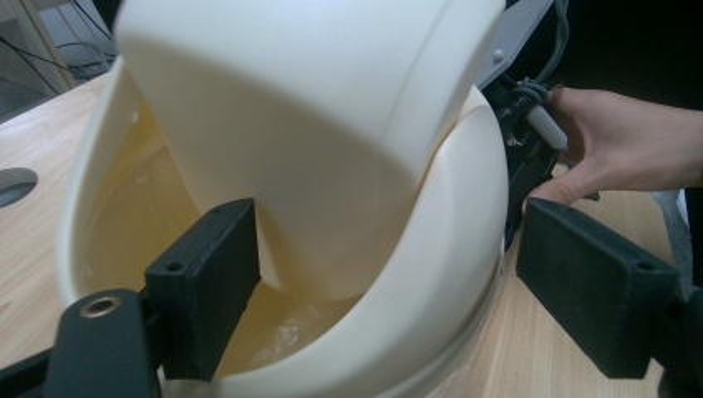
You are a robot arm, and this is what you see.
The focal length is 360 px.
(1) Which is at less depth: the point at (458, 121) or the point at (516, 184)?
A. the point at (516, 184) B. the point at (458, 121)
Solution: B
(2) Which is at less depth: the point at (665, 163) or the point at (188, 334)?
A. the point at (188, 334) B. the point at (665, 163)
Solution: A
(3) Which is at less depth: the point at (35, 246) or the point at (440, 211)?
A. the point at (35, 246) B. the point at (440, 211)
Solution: B
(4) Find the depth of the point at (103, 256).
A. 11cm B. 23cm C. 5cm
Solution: A
